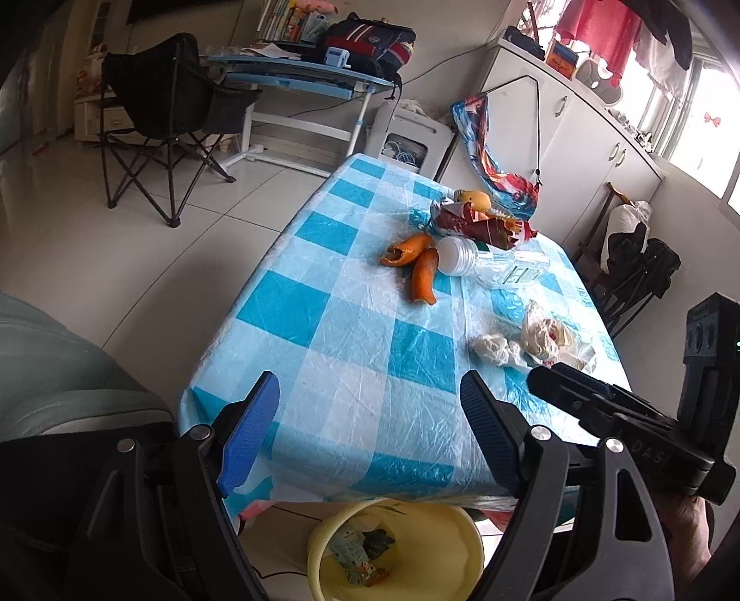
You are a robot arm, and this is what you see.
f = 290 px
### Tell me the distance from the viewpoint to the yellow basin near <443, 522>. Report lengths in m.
0.293 m.

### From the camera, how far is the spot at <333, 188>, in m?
0.345 m.

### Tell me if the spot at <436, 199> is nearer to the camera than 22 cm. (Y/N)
N.

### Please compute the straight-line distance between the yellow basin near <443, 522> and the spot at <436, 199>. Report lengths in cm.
48.2 cm.

